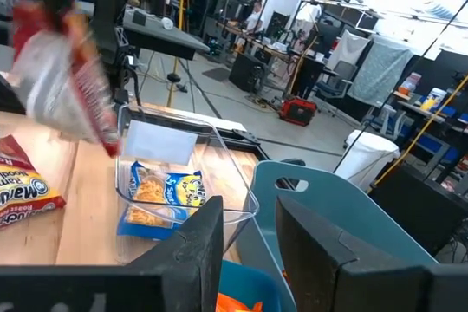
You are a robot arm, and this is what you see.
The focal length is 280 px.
- Suppose someone mistakenly exchanged the positions of the orange Maruchan noodle packet near (1, 193) and the blue-and-yellow noodle packet near (171, 189). Would the orange Maruchan noodle packet near (1, 193) end up on the left or right of the blue-and-yellow noodle packet near (171, 189) from this camera's view?
[A] right
[B] left
- [A]
- To get the blue-and-yellow noodle packet near (171, 189) sliding away from the orange Maruchan noodle packet near (1, 193), which side of it do I hit, left or right, camera view?
[A] right
[B] left
- [B]
